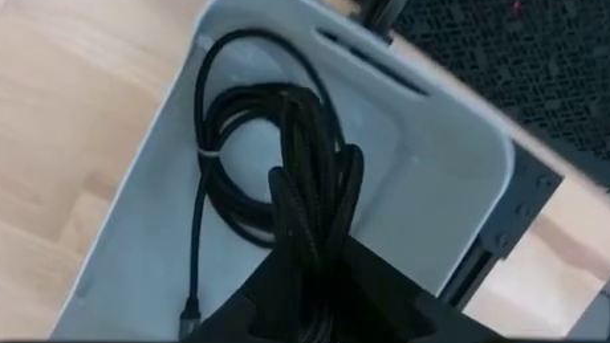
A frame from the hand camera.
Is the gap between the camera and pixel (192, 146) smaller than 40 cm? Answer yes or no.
yes
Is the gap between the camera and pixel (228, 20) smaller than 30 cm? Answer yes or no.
yes
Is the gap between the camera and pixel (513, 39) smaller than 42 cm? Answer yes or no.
no
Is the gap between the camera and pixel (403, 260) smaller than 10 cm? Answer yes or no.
no
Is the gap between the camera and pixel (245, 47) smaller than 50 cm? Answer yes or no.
yes
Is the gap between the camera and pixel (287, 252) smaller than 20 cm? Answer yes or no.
yes
